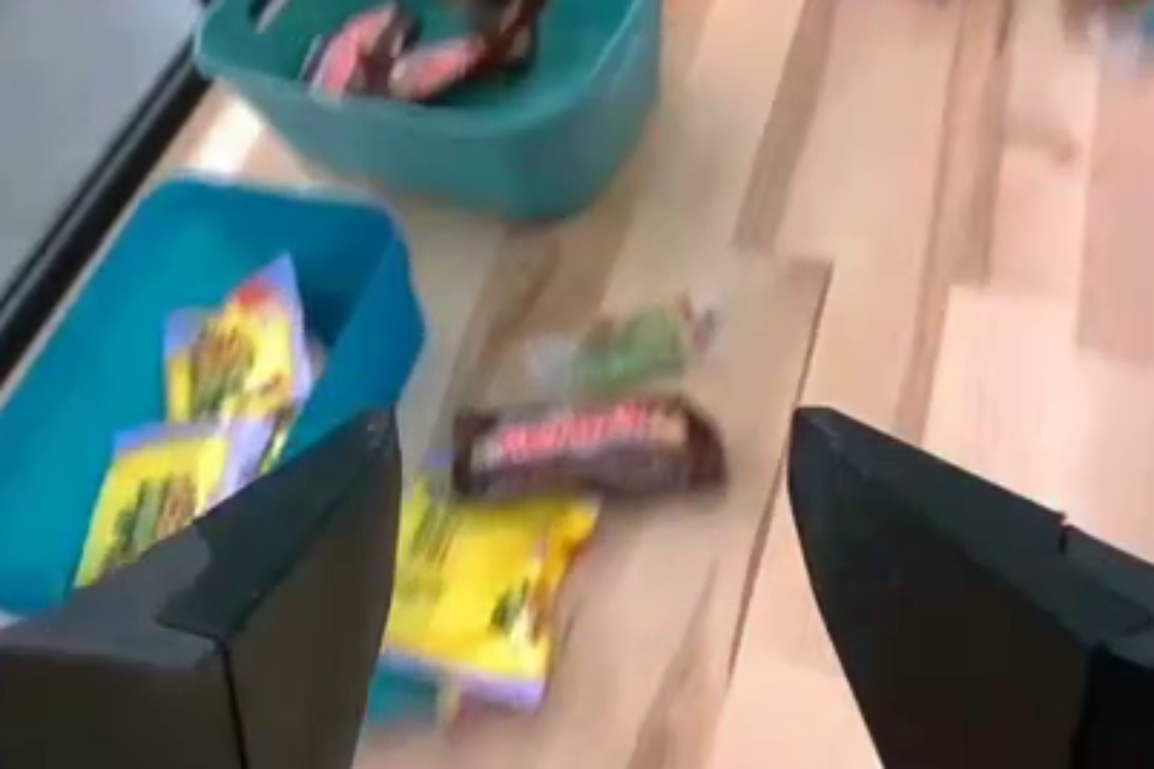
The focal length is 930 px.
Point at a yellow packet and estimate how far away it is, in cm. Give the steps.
Position in the image: (483, 552)
Edge pixels: (472, 697), (500, 503)
Apparent span = sqrt((500 - 472)^2 + (697 - 503)^2) = 196 px
Physical span ≈ 6.6 cm
Depth = focal length * physical span / apparent span = 930 * 6.6 / 196 = 31.3 cm
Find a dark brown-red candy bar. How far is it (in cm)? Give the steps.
Position in the image: (635, 446)
Edge pixels: (454, 449), (721, 444)
Apparent span = sqrt((721 - 454)^2 + (449 - 444)^2) = 267 px
Physical span ≈ 9.7 cm
Depth = focal length * physical span / apparent span = 930 * 9.7 / 267 = 33.8 cm
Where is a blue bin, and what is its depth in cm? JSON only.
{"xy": [515, 150], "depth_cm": 36.6}
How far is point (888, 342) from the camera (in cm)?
35.1
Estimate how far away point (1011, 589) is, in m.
0.066
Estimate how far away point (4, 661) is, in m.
0.037
